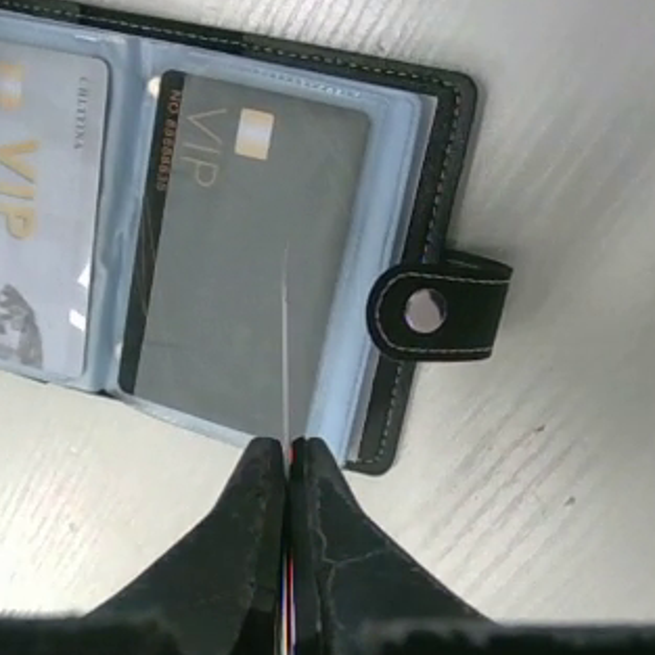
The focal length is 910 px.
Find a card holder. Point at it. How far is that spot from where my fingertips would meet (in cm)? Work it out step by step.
Where the fingertips would meet: pixel (287, 454), depth: about 15.0 cm
Card holder: pixel (193, 243), depth: about 22.8 cm
Ahead = object depth - fingertip depth = 22.8 - 15.0 = 7.8 cm
Right of the fingertips: about -2.4 cm
Down from the fingertips: about -4.4 cm
Distance = sqrt(ahead^2 + right^2 + down^2) = sqrt(7.8^2 + (-2.4)^2 + (-4.4)^2) = 9.3 cm
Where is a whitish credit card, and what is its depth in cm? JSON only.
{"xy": [9, 99], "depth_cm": 23.1}
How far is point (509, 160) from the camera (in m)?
0.210
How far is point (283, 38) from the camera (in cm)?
21.8
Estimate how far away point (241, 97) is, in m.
0.214
